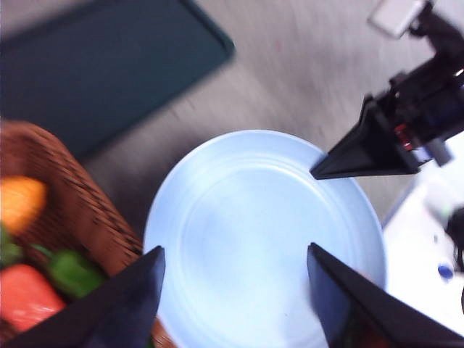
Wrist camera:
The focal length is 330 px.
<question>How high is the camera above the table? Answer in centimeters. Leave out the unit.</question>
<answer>33.5</answer>
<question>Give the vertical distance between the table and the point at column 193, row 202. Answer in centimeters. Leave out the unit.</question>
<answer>7.7</answer>
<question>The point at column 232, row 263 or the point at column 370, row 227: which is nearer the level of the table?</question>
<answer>point at column 232, row 263</answer>
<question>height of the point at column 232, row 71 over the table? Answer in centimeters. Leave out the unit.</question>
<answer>0.0</answer>
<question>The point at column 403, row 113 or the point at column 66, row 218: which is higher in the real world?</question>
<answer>point at column 403, row 113</answer>
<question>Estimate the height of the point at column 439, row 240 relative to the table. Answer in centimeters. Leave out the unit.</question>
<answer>0.0</answer>
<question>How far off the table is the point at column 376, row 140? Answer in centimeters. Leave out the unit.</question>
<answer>14.2</answer>
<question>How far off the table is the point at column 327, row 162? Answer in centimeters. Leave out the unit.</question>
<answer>10.8</answer>
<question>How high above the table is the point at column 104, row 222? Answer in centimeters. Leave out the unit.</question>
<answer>6.0</answer>
